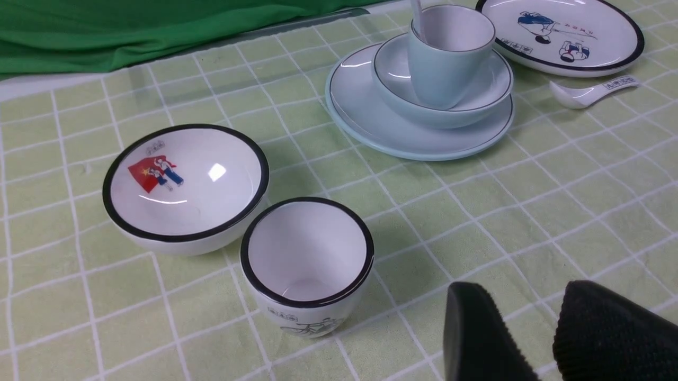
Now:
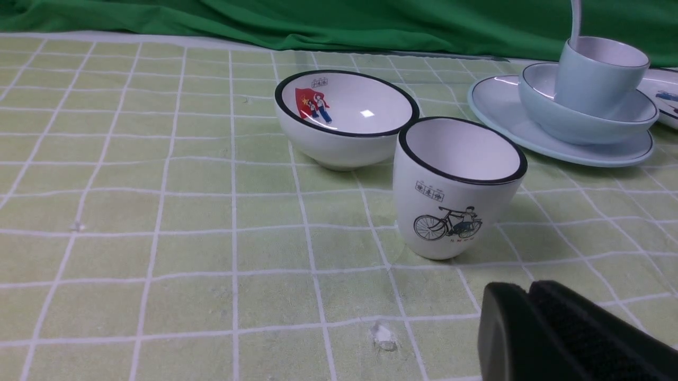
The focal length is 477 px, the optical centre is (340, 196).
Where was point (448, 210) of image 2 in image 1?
[306, 324]
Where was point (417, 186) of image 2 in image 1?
[270, 310]
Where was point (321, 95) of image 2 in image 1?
[162, 157]
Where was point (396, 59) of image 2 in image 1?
[246, 47]
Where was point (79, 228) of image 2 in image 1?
out of view
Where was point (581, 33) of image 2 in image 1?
out of view
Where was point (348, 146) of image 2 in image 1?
[198, 247]
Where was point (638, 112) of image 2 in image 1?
[494, 77]
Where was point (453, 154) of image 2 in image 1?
[306, 231]
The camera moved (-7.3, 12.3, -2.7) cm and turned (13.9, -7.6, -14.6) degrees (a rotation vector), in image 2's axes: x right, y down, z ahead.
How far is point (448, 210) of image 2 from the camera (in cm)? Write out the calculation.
Same point in image 1: (306, 324)
Lens distortion: small
Corrected for the turn = (306, 324) rotated by (-13.9, 7.6, 14.6) degrees = (319, 451)
Shift in y = 451 - 210 = 241 px
Pixels from centre = 451 - 196 = 255 px
Depth = (focal length * move down - pixels from centre * move ahead) / shift = (477 * 12.3 - 255 * (-2.7)) / 241 = (5867.1 - (-688.5)) / 241 = 6555.6 / 241 = 27.2 cm
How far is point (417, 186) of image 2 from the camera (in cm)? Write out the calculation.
Same point in image 1: (270, 310)
Lens distortion: small
Corrected for the turn = (270, 310) rotated by (-13.9, 7.6, 14.6) degrees = (286, 423)
Shift in y = 423 - 186 = 237 px
Pixels from centre = 423 - 196 = 227 px
Depth = (focal length * move down - pixels from centre * move ahead) / shift = (477 * 12.3 - 227 * (-2.7)) / 237 = (5867.1 - (-612.9)) / 237 = 6480 / 237 = 27.3 cm
